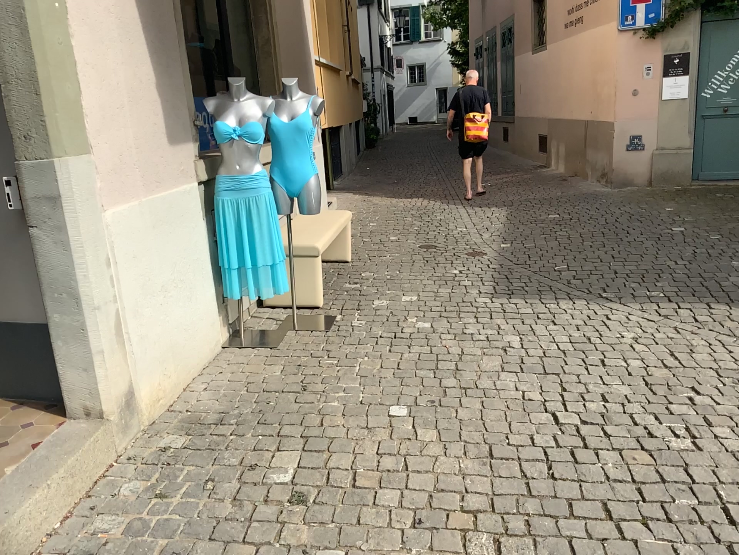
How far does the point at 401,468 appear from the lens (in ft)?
8.06

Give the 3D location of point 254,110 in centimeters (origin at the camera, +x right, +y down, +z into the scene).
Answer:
(-63, -97, 356)

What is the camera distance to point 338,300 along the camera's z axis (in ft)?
15.1

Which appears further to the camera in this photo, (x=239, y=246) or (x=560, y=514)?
(x=239, y=246)

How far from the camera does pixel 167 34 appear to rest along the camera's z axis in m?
3.16

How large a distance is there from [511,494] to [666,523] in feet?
1.73

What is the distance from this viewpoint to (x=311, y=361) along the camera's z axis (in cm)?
350

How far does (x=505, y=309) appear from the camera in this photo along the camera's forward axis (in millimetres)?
4293

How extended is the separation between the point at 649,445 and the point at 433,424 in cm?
91

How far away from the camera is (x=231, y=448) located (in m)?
2.64

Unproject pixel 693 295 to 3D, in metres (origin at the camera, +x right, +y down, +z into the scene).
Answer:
(2.43, 0.13, 4.54)

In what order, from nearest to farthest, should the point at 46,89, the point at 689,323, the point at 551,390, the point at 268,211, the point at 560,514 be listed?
the point at 560,514 → the point at 46,89 → the point at 551,390 → the point at 268,211 → the point at 689,323

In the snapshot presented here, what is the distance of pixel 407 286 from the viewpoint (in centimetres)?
487

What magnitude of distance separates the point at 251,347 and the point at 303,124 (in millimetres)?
1390

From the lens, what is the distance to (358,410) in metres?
2.92

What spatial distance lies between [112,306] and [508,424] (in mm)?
1803

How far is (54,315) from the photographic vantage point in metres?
2.55

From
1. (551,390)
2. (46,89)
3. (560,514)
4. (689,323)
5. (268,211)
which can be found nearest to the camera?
(560,514)

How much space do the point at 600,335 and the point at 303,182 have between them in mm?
2065

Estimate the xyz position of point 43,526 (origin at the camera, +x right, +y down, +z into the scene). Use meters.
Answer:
(-1.08, 0.83, 2.07)

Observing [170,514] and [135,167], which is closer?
[170,514]

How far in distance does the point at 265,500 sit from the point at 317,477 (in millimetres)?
228

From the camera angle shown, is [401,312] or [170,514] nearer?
[170,514]
